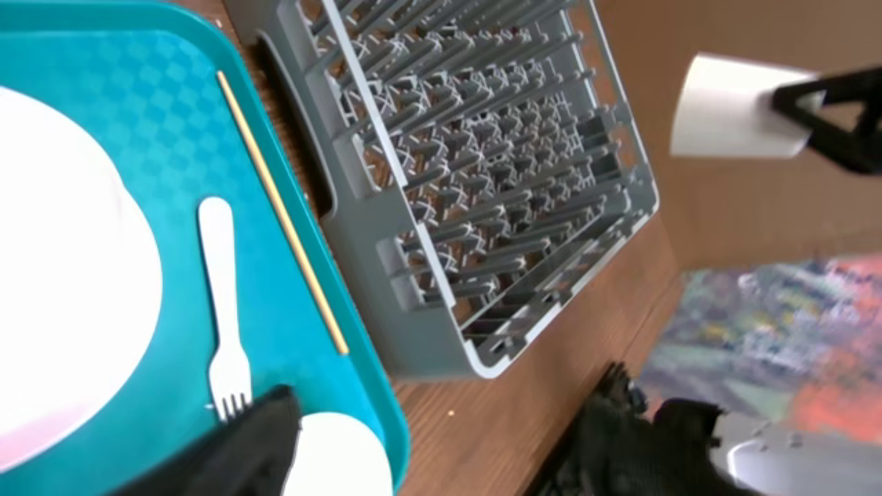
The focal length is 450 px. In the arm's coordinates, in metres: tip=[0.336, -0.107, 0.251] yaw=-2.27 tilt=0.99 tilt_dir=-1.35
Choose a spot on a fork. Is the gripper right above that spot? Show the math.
Fork: at (228, 371)
Going straight down, the gripper lands at: (159, 381)
Offset right in the picture: about 0.039 m
Offset up in the picture: about 0.007 m
Picture right, in the arm's axes = (cos(yaw), sin(yaw)) = (cos(-2.27), sin(-2.27)) = (-0.644, -0.765)
Picture up, in the arm's axes = (-sin(yaw), cos(yaw)) = (0.765, -0.644)
Move = offset right * picture right + offset up * picture up = 0.039 * (-0.644, -0.765) + 0.007 * (0.765, -0.644) = (-0.020, -0.034) m
New position = tip + move = (0.336, -0.107) + (-0.020, -0.034) = (0.316, -0.141) m
Length of the move = sqrt((-0.020)^2 + (-0.034)^2) = 0.039 m
Lined up (within 0.02 m)? 0.039 >= 0.02, so no
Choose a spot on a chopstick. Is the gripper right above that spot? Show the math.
Chopstick: at (255, 153)
Going straight down, the gripper lands at: (159, 381)
Offset right in the picture: about 0.038 m
Offset up in the picture: about 0.169 m
Picture right, in the arm's axes = (cos(yaw), sin(yaw)) = (cos(-2.27), sin(-2.27)) = (-0.644, -0.765)
Picture up, in the arm's axes = (-sin(yaw), cos(yaw)) = (0.765, -0.644)
Move = offset right * picture right + offset up * picture up = 0.038 * (-0.644, -0.765) + 0.169 * (0.765, -0.644) = (0.105, -0.138) m
New position = tip + move = (0.336, -0.107) + (0.105, -0.138) = (0.441, -0.245) m
Length of the move = sqrt(0.105^2 + (-0.138)^2) = 0.173 m
Lined up (within 0.02 m)? 0.173 >= 0.02, so no
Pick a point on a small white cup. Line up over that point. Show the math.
Small white cup: at (726, 123)
Going straight down, the gripper lands at: (159, 381)
Offset right in the picture: about 0.276 m
Offset up in the picture: about 0.183 m
Picture right, in the arm's axes = (cos(yaw), sin(yaw)) = (cos(-2.27), sin(-2.27)) = (-0.644, -0.765)
Picture up, in the arm's axes = (-sin(yaw), cos(yaw)) = (0.765, -0.644)
Move = offset right * picture right + offset up * picture up = 0.276 * (-0.644, -0.765) + 0.183 * (0.765, -0.644) = (-0.038, -0.329) m
New position = tip + move = (0.336, -0.107) + (-0.038, -0.329) = (0.298, -0.436) m
Length of the move = sqrt((-0.038)^2 + (-0.329)^2) = 0.331 m
Lined up already (within 0.02 m)? 0.331 >= 0.02, so no
